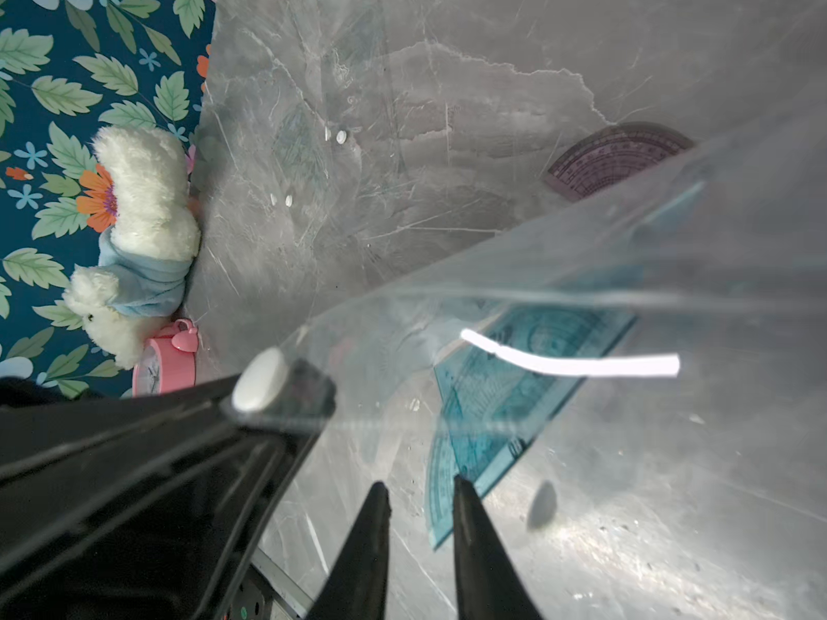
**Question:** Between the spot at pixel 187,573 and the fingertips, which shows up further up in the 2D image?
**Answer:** In the 2D image, the fingertips appear further up.

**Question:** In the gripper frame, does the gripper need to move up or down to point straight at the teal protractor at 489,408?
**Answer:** The gripper should go down.

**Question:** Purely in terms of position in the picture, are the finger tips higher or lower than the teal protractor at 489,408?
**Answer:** In the picture, the finger tips appear lower than the teal protractor at 489,408.

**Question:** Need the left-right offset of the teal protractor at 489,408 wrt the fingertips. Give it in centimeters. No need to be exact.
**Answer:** Approximately 5 cm right.

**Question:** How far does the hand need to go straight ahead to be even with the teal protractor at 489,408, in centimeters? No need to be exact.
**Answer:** About 12 cm along the axis.

